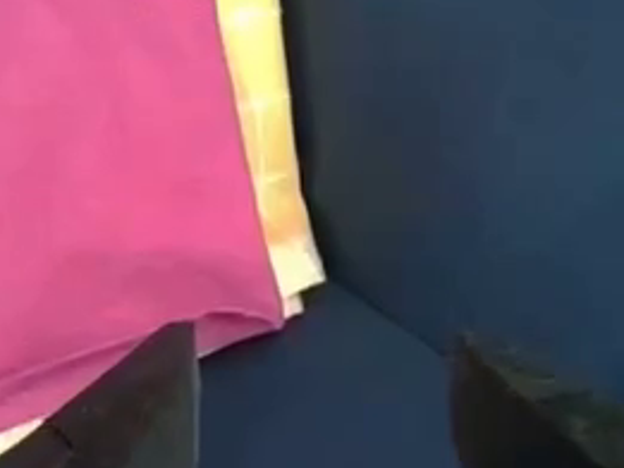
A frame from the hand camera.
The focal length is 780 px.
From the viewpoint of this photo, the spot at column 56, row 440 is 0.069 m away.
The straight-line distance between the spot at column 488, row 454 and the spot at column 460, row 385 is 0.011 m.
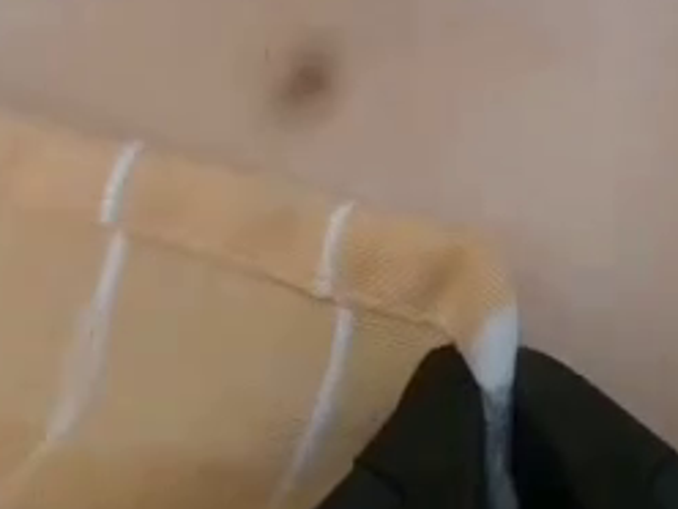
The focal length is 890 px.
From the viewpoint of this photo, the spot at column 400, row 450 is 0.078 m away.
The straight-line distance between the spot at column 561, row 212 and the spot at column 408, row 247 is 0.019 m.
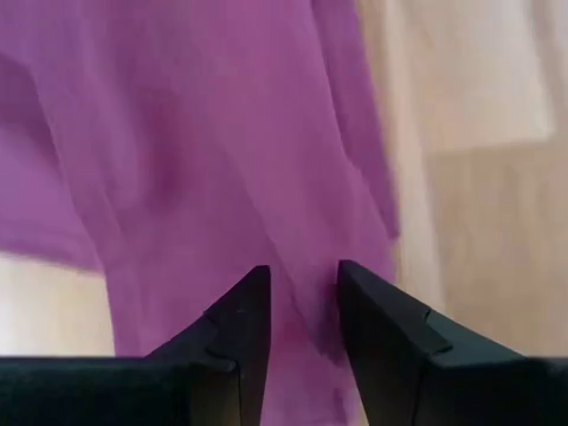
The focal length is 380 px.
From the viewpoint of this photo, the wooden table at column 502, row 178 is 0.134 m away.
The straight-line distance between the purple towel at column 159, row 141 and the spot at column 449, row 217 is 0.113 m.
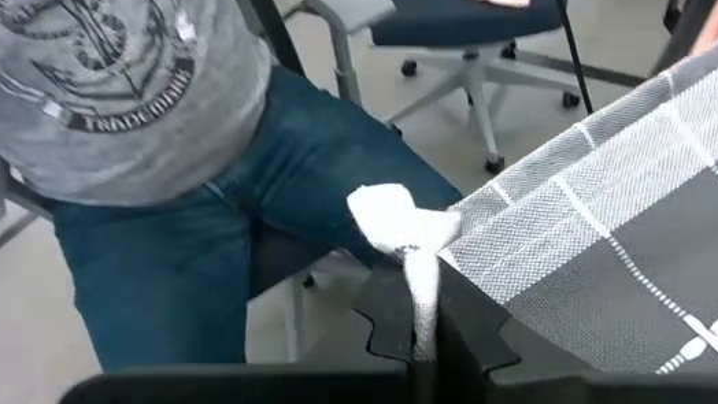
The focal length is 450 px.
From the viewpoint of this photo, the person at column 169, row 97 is 0.553 m away.
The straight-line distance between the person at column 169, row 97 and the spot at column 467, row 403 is 0.569 m.
